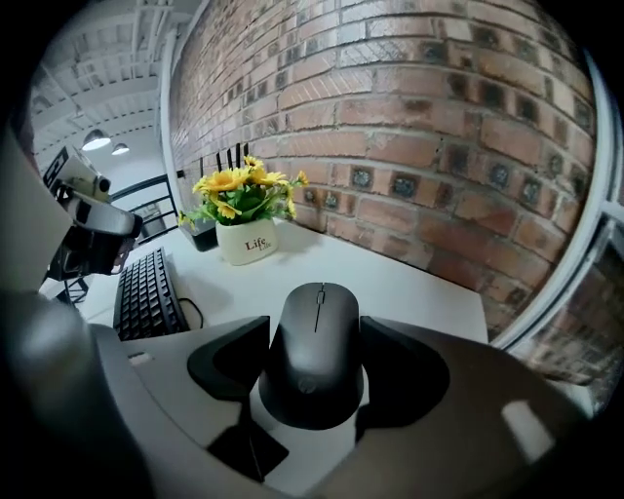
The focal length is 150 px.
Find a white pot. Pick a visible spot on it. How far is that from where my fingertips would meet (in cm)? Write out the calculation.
Where the fingertips would meet: pixel (304, 314), depth ≈ 10.7 cm
White pot: pixel (247, 241), depth ≈ 25.0 cm
Forward = object depth − fingertip depth = 25.0 − 10.7 = 14.3 cm
Right of the fingertips ≈ -11.2 cm
Down from the fingertips ≈ -6.1 cm
Distance = √(forward² + right² + down²) = √(14.3² + (-11.2)² + (-6.1)²) = 19.2 cm
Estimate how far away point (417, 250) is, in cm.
24.7
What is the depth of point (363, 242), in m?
0.316
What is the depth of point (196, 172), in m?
0.872
